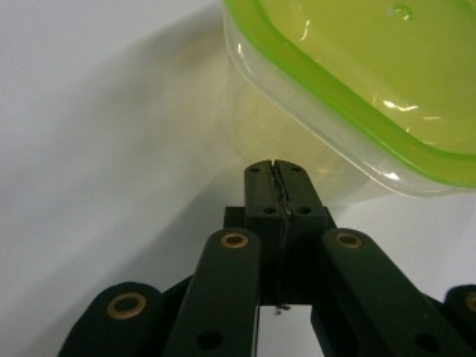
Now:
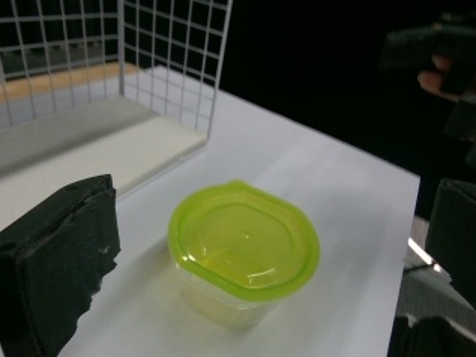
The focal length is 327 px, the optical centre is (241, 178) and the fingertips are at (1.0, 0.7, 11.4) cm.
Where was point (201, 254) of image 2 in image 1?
[299, 30]
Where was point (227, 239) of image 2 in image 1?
[356, 11]
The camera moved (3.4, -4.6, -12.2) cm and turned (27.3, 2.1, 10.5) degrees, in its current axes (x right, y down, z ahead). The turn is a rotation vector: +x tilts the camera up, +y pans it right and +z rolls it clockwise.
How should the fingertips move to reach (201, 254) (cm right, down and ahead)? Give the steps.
Match in image 1: (299, 30)
Lens distortion: small
Corrected for the turn = (299, 30) rotated by (-27.3, -2.1, -10.5) degrees = (270, 188)
Parallax in x = 270 − 201 = 69 px
Pixels from centre = 270 − 241 = 29 px
Depth = (focal length × move right − pixels from centre × move ahead) ÷ parallax = (327 × 3.4 − 29 × (-12.2)) ÷ 69 = (1111.8 − (-353.8)) ÷ 69 = 1465.6 ÷ 69 = 21.2 cm
Right of the camera = (x − centre x) × depth ÷ focal length = (201 − 241) × 21.2 ÷ 327 = -2.6 cm
Down from the camera = (y − centre y) × depth ÷ focal length = (254 − 178) × 21.2 ÷ 327 = 4.9 cm
From the fingertips = (right, down, depth) − fingertips = (-2.6, 4.9, 21.2) − (1.0, 0.7, 11.4) = (-3.6, 4.2, 9.8) cm
Between the fingers? no
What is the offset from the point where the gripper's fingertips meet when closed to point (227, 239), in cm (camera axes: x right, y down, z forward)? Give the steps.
Match in image 1: (356, 11)
Lens distortion: small
Corrected for the turn = (356, 11) rotated by (-27.3, -2.1, -10.5) degrees = (315, 165)
Parallax in x = 315 − 227 = 88 px
Pixels from centre = 315 − 241 = 74 px
Depth = (focal length × move right − pixels from centre × move ahead) ÷ parallax = (327 × 3.4 − 74 × (-12.2)) ÷ 88 = (1111.8 − (-902.8)) ÷ 88 = 2014.6 ÷ 88 = 22.9 cm
Right of the camera = (x − centre x) × depth ÷ focal length = (227 − 241) × 22.9 ÷ 327 = -1.0 cm
Down from the camera = (y − centre y) × depth ÷ focal length = (239 − 178) × 22.9 ÷ 327 = 4.3 cm
From the fingertips = (right, down, depth) − fingertips = (-1.0, 4.3, 22.9) − (1.0, 0.7, 11.4) = (-2.0, 3.6, 11.5) cm
Between the fingers? no
